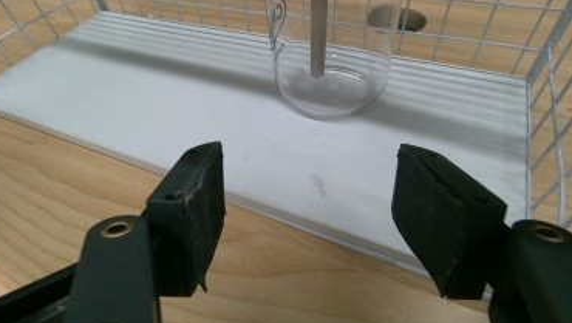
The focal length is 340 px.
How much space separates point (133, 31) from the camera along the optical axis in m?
0.311

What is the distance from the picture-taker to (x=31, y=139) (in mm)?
247

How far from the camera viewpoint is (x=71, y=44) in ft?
1.012

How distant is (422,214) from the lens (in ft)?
0.288

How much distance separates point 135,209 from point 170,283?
137 millimetres

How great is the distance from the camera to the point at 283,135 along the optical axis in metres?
0.205

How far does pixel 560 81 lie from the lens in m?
0.242

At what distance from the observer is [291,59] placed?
185 mm

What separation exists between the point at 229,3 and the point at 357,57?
0.243m

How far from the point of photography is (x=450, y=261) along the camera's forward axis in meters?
0.076

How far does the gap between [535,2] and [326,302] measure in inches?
13.46

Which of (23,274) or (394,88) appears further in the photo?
(394,88)

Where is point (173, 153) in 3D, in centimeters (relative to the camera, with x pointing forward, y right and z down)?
(20.4, -6.8, -0.5)

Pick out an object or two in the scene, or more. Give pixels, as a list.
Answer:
- clear glass beaker (333, 45)

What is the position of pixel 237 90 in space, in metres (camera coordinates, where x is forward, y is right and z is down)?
(0.237, -0.035, -0.050)

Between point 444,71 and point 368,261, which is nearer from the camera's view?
point 368,261

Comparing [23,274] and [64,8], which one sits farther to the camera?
[64,8]

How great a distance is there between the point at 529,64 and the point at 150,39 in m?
0.312
